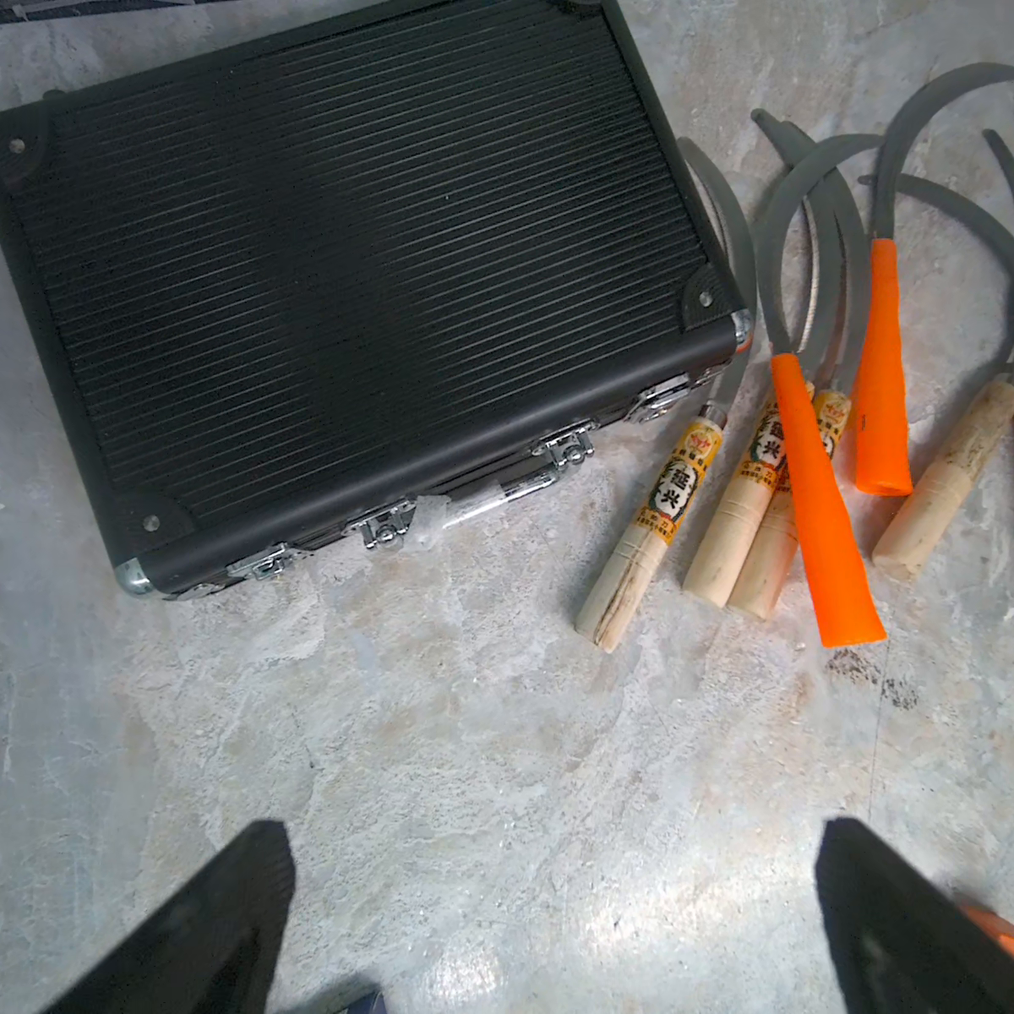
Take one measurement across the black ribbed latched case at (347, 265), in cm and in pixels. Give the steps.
True size ≈ 29.0 cm
Edges: (46, 371), (677, 151)
Size in the image = sqrt((677 - 46)^2 + (371 - 151)^2) = 668 px
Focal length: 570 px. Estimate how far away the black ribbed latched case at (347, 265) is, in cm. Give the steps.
Depth = focal length * true size / size in the image = 570 * 29.0 / 668 = 24.7 cm
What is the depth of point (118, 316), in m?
0.237
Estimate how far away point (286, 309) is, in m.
0.245
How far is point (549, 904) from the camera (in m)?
0.290
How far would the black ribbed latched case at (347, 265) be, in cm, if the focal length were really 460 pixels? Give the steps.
Depth = focal length * true size / size in the image = 460 * 29.0 / 668 = 20.0 cm
